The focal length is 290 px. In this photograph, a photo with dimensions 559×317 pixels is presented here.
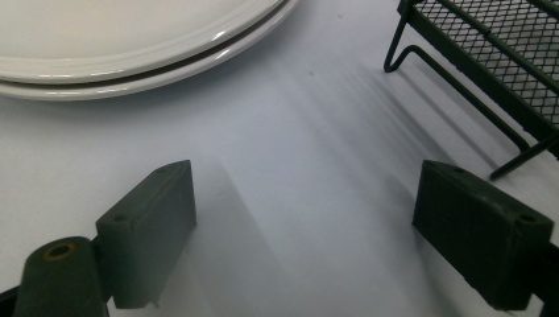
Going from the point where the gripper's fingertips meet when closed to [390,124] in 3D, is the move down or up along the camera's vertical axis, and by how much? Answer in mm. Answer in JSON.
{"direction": "up", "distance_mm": 20}

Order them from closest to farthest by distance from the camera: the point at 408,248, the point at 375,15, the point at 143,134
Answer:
1. the point at 408,248
2. the point at 143,134
3. the point at 375,15

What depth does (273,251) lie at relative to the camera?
0.097 metres

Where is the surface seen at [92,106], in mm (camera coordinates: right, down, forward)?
(-84, -23, 129)

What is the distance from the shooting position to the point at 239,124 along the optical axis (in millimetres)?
122

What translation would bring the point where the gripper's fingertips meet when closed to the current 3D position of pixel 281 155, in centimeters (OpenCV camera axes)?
(-0.8, -0.8, 0.3)

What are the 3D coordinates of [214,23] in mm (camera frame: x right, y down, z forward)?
(-26, -53, 113)

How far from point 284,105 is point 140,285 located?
89 millimetres

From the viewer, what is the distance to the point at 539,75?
0.079 meters

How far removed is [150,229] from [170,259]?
14 millimetres

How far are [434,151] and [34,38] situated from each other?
0.638 ft

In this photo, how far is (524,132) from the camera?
0.117m

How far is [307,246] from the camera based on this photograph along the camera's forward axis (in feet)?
0.321

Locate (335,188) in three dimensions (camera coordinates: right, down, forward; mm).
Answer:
(21, 11, 108)

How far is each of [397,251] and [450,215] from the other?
0.028 m

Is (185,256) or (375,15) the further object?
(375,15)

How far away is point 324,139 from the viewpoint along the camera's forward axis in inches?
4.65

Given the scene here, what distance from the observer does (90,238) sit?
3.93 inches

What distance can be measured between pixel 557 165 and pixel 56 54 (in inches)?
8.81

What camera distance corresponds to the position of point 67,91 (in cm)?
10.5

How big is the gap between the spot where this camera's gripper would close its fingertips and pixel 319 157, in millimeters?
10

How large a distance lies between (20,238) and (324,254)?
108 mm

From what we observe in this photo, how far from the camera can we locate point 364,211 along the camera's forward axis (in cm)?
10.3

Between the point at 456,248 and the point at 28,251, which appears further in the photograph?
the point at 28,251

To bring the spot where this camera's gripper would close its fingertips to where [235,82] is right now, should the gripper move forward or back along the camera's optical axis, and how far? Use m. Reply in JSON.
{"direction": "forward", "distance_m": 0.021}

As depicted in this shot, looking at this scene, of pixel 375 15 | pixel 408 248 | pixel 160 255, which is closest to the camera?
pixel 160 255

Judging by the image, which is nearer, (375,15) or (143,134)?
(143,134)
